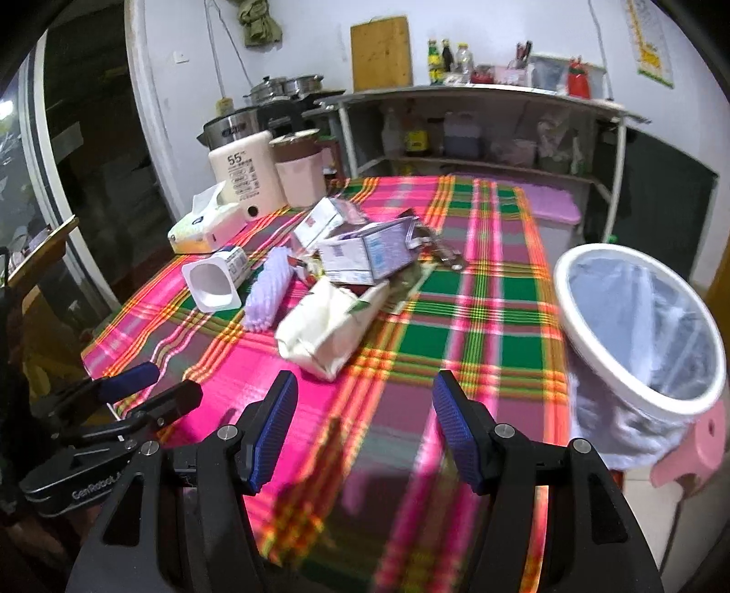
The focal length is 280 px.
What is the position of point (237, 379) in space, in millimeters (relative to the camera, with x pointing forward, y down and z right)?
(206, 58, -101)

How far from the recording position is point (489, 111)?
0.927 m

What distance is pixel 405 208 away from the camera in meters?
0.401

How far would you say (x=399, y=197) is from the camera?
438mm

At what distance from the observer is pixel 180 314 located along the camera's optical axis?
0.958 ft

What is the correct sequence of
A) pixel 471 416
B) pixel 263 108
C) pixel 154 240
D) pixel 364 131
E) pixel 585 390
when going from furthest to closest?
pixel 154 240
pixel 364 131
pixel 263 108
pixel 585 390
pixel 471 416

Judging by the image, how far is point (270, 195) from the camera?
473mm

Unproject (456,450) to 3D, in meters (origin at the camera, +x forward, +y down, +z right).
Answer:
(0.084, 0.049, 0.032)

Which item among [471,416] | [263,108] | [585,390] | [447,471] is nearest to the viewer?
[471,416]

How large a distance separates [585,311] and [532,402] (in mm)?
215

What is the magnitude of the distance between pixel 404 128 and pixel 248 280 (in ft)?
3.669

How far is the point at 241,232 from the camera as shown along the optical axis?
0.452 metres

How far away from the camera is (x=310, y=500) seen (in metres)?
0.130

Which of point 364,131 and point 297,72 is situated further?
point 297,72

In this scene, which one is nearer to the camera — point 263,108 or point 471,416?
point 471,416

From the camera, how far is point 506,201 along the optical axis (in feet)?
1.228

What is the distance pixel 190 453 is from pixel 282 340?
0.111m

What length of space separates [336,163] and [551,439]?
47.0 cm

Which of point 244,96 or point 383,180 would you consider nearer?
point 383,180

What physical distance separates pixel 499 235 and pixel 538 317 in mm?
143

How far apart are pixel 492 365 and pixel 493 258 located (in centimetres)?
13.9

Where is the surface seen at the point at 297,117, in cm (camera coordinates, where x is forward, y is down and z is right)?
(43.6, -36.2, -12.5)

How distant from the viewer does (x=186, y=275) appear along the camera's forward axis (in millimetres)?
261
